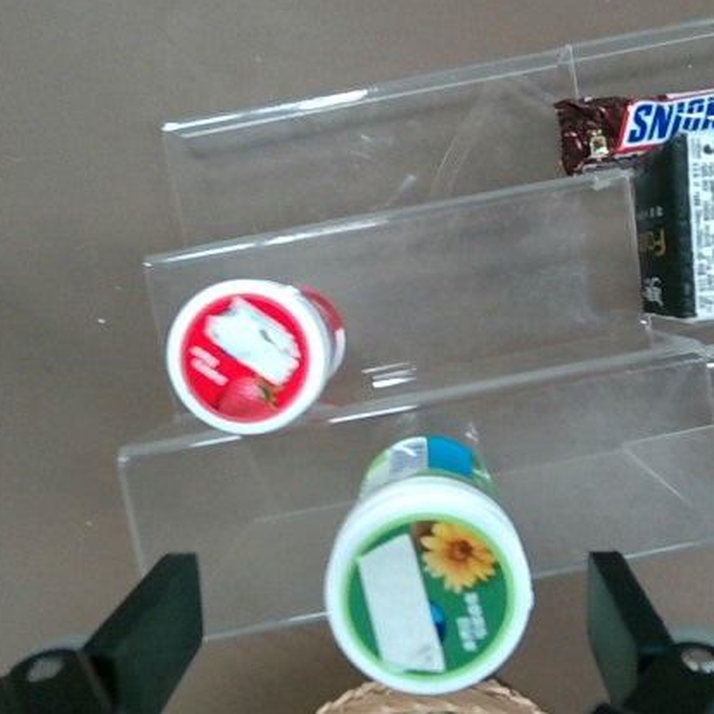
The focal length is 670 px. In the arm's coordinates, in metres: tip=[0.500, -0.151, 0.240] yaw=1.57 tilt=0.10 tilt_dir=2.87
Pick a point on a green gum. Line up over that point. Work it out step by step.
Green gum: pixel (431, 573)
Going straight down, the gripper lands at: (399, 536)
Error right in the picture ~ 0.008 m
Error up in the picture ~ -0.009 m
Picture right, in the arm's axes = (cos(yaw), sin(yaw)) = (cos(1.57), sin(1.57)) = (0.001, 1.000)
Picture up, in the arm's axes = (-sin(yaw), cos(yaw)) = (-1.000, 0.001)
Move = error right * picture right + error up * picture up = 0.008 * (0.001, 1.000) + (-0.009) * (-1.000, 0.001) = (0.009, 0.008) m
New position = tip + move = (0.500, -0.151) + (0.009, 0.008) = (0.509, -0.143) m
Distance to move = sqrt(0.009**2 + 0.008**2) = 0.012 m
Lined up before the move (within 0.02 m)? 0.012 < 0.02, so yes
